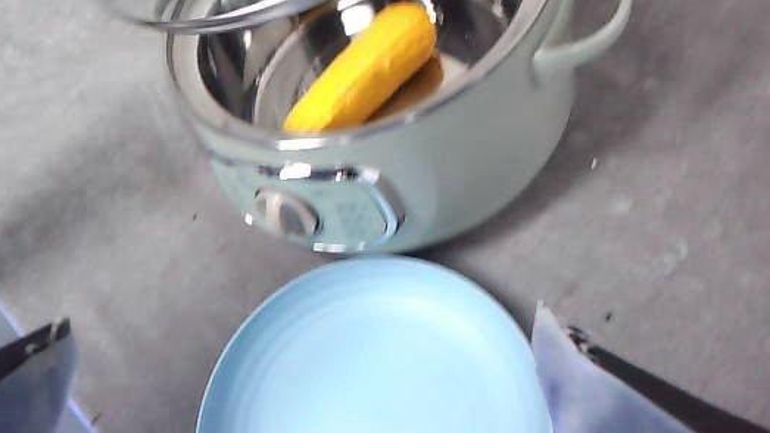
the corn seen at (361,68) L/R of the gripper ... Right
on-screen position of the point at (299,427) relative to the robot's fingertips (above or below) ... Below
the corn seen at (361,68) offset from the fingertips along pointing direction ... 12.3in
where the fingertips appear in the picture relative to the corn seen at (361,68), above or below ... Below
